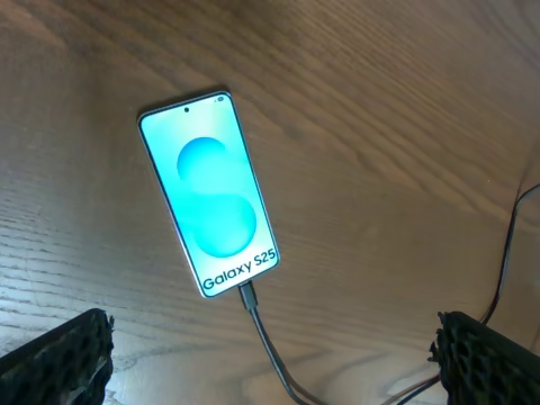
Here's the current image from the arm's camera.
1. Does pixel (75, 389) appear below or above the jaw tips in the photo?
below
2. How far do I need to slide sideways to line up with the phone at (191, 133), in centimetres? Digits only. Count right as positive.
-5.7
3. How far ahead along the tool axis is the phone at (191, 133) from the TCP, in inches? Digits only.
7.1
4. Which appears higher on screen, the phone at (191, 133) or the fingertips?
the phone at (191, 133)
